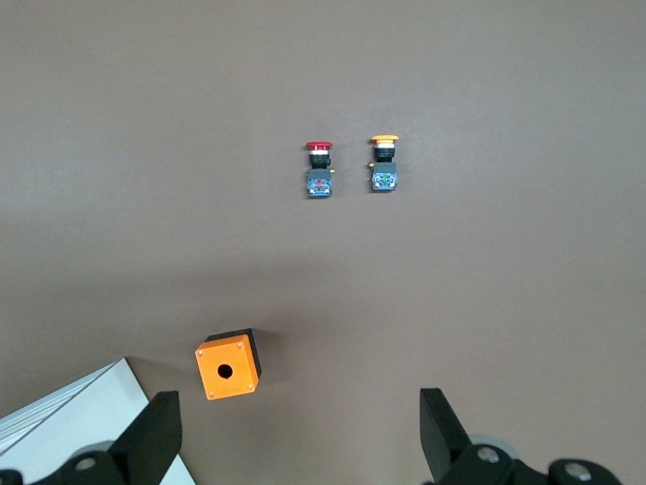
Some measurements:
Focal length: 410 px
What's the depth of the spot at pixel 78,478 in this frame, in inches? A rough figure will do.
4 inches.
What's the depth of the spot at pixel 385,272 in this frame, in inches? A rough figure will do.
24 inches.
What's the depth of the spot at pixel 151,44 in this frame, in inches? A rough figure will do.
23 inches.
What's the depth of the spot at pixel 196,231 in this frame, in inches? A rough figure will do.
24 inches.
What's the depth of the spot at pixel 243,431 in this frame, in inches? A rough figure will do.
26 inches.
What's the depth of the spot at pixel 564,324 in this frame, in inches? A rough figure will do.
25 inches.
